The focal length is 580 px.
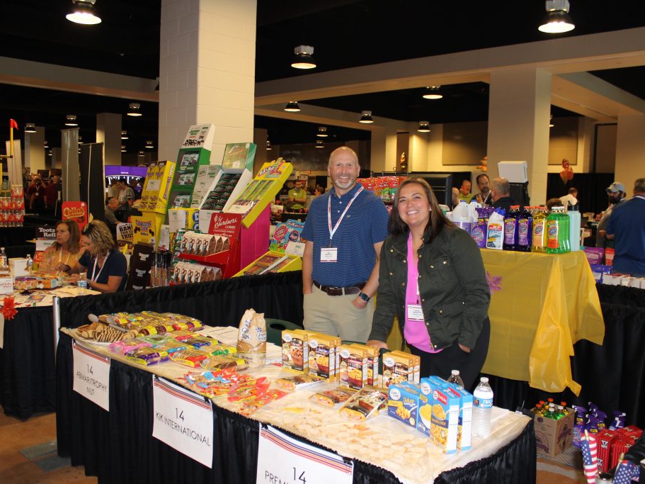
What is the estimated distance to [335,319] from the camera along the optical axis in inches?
136

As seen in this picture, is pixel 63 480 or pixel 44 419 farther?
pixel 44 419

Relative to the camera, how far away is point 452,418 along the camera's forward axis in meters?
1.65

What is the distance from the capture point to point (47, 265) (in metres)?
5.22

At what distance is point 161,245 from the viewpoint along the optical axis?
17.0 feet

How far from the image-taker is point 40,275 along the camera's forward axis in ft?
15.5

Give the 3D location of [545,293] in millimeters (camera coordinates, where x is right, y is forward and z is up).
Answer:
(1347, 3549, -308)

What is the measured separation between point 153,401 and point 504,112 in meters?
7.87

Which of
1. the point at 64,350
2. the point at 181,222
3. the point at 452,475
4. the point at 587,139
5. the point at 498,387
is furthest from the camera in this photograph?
the point at 587,139

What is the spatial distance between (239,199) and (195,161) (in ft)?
2.53

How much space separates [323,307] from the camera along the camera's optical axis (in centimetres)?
349

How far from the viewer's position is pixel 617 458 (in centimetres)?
310

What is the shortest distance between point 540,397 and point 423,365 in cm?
156

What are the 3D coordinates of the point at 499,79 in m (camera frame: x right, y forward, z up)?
(2.69, 8.92, 2.48)

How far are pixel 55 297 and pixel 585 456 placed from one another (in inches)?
107

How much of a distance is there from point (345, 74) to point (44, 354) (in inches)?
328

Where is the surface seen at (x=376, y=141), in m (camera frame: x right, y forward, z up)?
(1.60, 17.34, 2.99)

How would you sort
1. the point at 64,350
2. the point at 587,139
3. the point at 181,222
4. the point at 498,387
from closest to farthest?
the point at 64,350 < the point at 498,387 < the point at 181,222 < the point at 587,139

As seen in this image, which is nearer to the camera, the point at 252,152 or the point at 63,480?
the point at 63,480

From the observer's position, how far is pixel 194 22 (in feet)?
17.5

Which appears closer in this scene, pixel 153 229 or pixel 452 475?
pixel 452 475

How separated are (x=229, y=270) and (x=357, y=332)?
144 centimetres

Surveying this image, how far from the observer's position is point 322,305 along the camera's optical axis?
3.48 m
